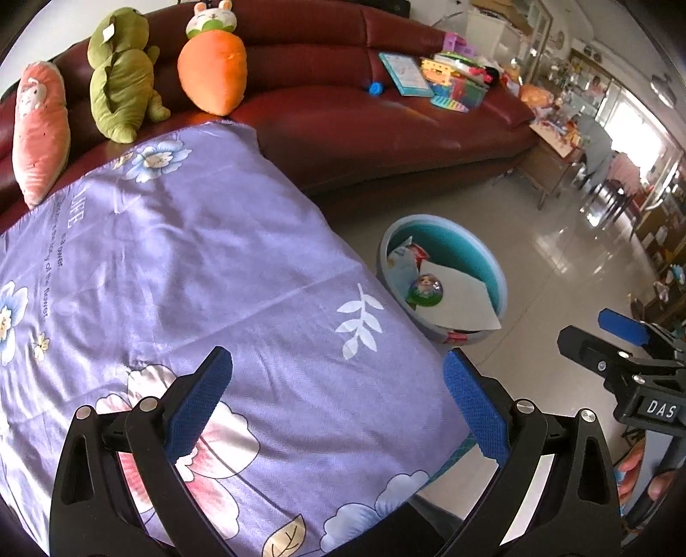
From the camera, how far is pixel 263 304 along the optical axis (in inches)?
9.31

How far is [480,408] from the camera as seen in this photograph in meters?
0.071

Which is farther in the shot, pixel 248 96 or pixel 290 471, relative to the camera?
pixel 248 96

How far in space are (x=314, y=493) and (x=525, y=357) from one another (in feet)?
3.158

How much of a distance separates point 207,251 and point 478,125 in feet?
4.026

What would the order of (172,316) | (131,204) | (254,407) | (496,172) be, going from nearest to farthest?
(254,407) → (172,316) → (131,204) → (496,172)

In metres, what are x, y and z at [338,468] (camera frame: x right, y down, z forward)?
(0.002, 0.148, 0.166)

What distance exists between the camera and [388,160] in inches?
26.32

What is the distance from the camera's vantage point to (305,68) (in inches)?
31.76

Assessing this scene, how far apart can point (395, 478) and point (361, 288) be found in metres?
0.183

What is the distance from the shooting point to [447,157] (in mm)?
798

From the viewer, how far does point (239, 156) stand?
1.208 feet

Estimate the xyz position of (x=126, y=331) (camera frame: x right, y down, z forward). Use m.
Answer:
(-0.206, 0.052, 0.195)

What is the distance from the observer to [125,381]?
0.554ft

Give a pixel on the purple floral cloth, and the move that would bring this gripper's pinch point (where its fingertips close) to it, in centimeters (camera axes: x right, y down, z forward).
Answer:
[193, 266], offset (-14.8, -4.8, 11.7)

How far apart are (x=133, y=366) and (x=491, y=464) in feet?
3.018

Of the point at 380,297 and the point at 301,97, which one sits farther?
the point at 301,97

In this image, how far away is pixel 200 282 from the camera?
0.239 m
